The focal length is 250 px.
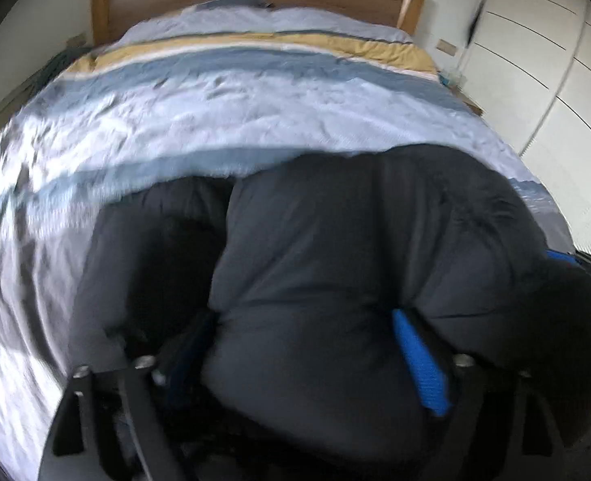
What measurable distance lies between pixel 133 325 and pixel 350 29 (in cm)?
120.9

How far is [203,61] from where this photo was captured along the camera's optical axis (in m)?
0.517

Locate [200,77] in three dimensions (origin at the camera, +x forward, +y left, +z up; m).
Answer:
(0.440, 0.218, 0.366)

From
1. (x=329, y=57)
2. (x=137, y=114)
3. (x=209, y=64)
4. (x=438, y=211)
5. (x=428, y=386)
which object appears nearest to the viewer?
(x=428, y=386)

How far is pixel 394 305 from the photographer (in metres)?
0.106

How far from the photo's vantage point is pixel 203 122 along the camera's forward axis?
330 millimetres

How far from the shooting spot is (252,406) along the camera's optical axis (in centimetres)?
8.0

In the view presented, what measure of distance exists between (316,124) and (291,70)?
0.944 ft

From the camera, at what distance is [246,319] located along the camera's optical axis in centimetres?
10.0

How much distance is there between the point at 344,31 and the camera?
30.02 inches

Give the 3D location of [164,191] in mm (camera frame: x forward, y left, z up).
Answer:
(149, 89, 33)

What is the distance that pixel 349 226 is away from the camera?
0.115 m

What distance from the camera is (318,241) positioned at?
0.110 m

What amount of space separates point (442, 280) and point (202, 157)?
0.950 ft

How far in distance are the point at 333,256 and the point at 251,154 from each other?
0.770 ft

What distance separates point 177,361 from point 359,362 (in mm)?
67

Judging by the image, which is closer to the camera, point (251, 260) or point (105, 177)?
point (251, 260)

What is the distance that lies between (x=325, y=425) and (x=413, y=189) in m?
0.125

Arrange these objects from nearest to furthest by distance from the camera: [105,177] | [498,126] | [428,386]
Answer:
[428,386] < [105,177] < [498,126]

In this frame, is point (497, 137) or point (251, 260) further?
point (497, 137)

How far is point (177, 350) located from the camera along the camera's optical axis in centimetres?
7.6

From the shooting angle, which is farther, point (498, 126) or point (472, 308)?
point (498, 126)

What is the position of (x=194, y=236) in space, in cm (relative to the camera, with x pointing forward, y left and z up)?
(13.3, 5.7, 0.2)
